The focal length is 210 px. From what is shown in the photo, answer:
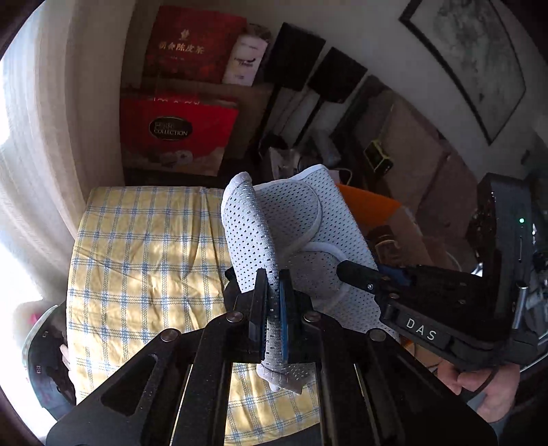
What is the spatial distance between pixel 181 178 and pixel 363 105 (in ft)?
2.95

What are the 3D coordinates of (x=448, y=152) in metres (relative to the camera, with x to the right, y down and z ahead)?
(1.098, -0.438, 0.928)

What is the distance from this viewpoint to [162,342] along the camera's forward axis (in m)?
0.06

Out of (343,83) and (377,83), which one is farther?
(377,83)

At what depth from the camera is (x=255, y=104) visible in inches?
21.20

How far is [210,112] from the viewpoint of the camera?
1.451ft

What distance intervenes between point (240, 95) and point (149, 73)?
0.851 ft

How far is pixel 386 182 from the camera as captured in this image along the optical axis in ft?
2.42

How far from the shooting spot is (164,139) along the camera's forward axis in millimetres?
467

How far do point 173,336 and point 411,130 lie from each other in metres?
1.11

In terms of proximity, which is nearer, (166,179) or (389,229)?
(389,229)

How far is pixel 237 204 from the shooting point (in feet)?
0.42

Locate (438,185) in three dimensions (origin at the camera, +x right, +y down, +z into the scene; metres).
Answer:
(1.025, -0.235, 1.003)

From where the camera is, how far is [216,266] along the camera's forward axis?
28.6 centimetres

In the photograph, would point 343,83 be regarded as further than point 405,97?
No

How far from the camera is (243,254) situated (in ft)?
0.41

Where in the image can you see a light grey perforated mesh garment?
[295,220]

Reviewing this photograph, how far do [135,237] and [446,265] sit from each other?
30.49 inches

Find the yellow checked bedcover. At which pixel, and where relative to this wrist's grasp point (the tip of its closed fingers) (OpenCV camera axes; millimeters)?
(144, 261), offset (-172, 16, 116)
